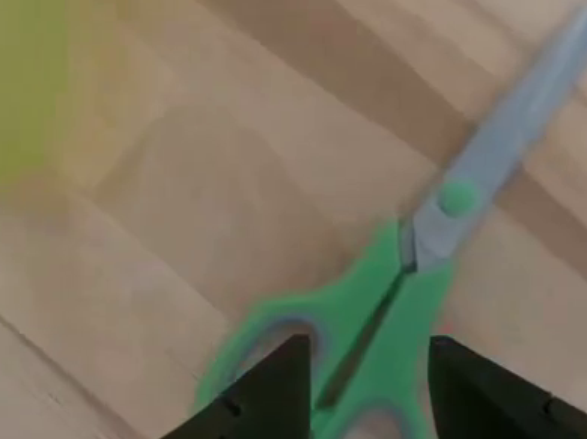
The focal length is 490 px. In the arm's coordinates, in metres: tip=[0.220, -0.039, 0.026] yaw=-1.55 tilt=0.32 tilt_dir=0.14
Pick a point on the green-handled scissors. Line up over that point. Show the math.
Green-handled scissors: at (401, 322)
Going straight down, the gripper lands at: (371, 329)
Gap right in the picture ≈ 0.009 m
Gap up in the picture ≈ 0.002 m
Picture right, in the arm's axes = (cos(yaw), sin(yaw)) = (cos(-1.55), sin(-1.55)) = (0.021, -1.000)
Picture up, in the arm's axes = (-sin(yaw), cos(yaw)) = (1.000, 0.021)
Move = gap right * picture right + gap up * picture up = 0.009 * (0.021, -1.000) + 0.002 * (1.000, 0.021) = (0.002, -0.009) m
New position = tip + move = (0.220, -0.039) + (0.002, -0.009) = (0.222, -0.048) m
Distance to move = sqrt(0.002^2 + (-0.009)^2) = 0.009 m
Lined up before moving (within 0.02 m)? 0.009 < 0.02, so yes
